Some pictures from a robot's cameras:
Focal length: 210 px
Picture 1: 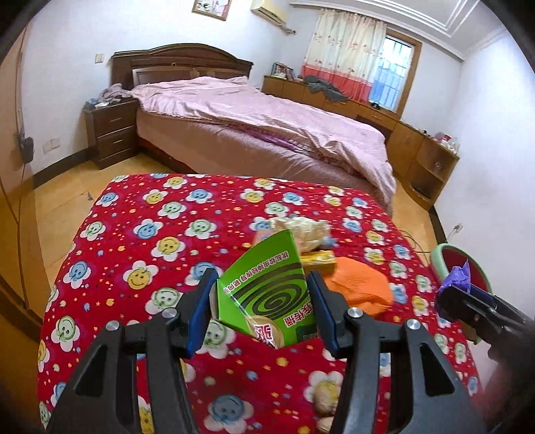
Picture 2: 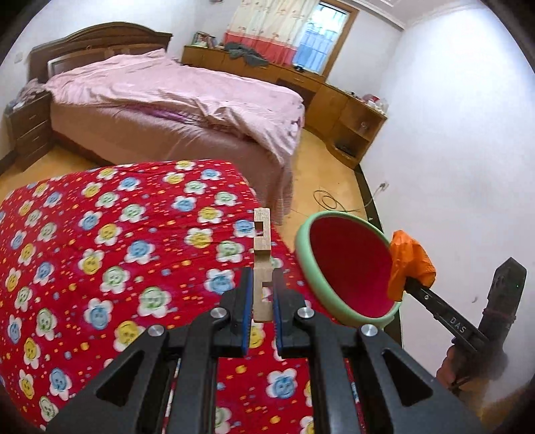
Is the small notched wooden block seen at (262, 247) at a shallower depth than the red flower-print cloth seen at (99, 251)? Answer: yes
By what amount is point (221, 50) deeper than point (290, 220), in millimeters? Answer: 1031 millimeters
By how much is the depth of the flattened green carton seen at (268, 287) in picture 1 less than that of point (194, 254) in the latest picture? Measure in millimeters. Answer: 151 millimeters
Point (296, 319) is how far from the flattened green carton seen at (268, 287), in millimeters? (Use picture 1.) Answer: 24 millimeters
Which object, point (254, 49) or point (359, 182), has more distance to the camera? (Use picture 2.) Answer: point (254, 49)
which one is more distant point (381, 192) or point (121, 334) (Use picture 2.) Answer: point (381, 192)
